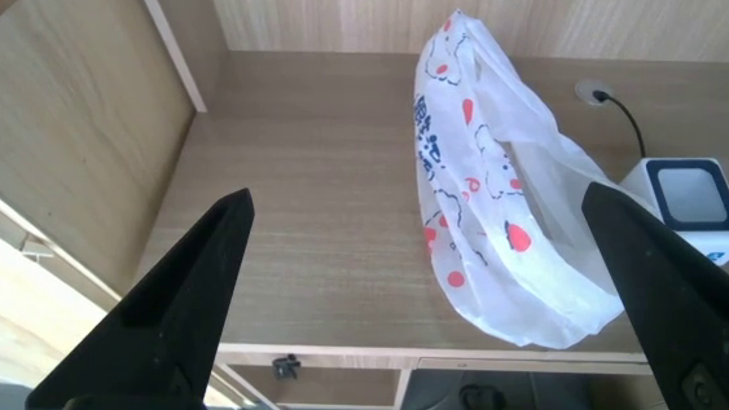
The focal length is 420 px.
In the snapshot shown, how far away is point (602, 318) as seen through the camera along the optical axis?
0.38 m

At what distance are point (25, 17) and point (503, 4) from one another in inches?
21.74

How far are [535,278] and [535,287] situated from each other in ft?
0.04

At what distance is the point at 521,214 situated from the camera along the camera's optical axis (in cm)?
36.4

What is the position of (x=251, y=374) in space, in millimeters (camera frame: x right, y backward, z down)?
(-200, -757, 301)

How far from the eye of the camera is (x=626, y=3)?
1.983 ft

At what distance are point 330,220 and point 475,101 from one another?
21.2 centimetres

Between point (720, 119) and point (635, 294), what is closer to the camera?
point (635, 294)

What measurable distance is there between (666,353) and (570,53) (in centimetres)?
69.5

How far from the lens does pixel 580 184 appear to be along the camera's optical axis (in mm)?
494

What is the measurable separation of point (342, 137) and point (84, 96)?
0.957ft

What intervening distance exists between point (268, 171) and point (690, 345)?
513 mm

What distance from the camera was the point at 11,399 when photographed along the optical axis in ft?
3.67

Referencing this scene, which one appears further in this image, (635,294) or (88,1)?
(88,1)

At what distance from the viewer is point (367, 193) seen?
53.4 centimetres

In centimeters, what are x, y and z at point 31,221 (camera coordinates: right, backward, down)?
(-28.1, -36.9, 1.4)

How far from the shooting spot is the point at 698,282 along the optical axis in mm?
85

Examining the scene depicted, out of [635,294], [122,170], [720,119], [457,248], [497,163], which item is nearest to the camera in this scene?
[635,294]

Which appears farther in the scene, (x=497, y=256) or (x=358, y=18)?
(x=358, y=18)

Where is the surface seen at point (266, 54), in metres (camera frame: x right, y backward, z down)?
(-0.157, -0.695, -0.237)

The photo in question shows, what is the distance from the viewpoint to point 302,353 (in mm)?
432

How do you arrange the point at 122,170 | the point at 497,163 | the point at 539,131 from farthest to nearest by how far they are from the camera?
the point at 539,131 → the point at 122,170 → the point at 497,163

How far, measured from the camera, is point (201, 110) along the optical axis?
616mm
